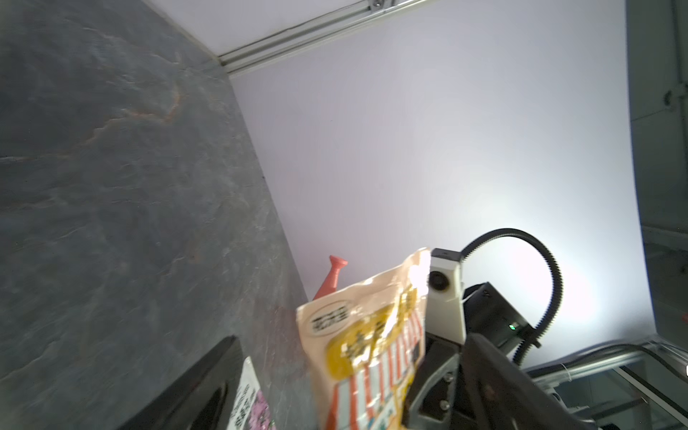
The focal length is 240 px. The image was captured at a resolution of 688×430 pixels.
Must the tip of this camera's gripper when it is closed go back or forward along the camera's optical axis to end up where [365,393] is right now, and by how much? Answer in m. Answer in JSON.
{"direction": "forward", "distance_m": 0.033}

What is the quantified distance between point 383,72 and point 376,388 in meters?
0.612

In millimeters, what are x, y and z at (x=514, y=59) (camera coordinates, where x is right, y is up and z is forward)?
(409, 350, 591)

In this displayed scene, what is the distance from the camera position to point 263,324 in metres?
0.363

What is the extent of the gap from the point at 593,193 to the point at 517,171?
224 mm

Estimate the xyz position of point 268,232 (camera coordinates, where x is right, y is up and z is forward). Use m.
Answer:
(-0.156, -0.038, 0.484)

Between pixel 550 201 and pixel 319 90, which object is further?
pixel 550 201

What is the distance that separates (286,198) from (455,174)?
441mm

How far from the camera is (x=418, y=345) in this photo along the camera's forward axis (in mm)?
179

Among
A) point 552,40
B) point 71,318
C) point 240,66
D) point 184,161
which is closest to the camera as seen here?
point 71,318

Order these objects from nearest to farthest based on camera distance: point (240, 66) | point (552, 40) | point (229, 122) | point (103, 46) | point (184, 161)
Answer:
point (103, 46) < point (184, 161) < point (229, 122) < point (240, 66) < point (552, 40)

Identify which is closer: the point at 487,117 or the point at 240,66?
the point at 240,66

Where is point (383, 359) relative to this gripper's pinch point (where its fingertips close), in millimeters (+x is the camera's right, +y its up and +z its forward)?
(21, -29, 42)

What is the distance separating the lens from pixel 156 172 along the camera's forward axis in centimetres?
24.7

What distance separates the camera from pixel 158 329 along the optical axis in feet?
0.659

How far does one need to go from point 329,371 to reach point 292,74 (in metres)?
0.605

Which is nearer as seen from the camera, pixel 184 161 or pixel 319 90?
pixel 184 161

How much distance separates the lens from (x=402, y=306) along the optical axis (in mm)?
150

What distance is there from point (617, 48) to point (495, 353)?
35.91 inches

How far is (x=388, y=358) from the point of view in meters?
0.141

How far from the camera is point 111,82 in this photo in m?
0.227

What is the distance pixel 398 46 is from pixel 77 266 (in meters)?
0.654

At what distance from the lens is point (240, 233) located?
0.377m

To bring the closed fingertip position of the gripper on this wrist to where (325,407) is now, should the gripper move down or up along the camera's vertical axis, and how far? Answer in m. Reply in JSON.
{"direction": "down", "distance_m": 0.041}

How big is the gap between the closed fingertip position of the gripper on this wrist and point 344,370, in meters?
0.035

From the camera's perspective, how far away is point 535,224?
2.175 ft

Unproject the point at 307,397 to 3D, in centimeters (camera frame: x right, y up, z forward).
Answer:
(-7.2, -31.3, 43.6)
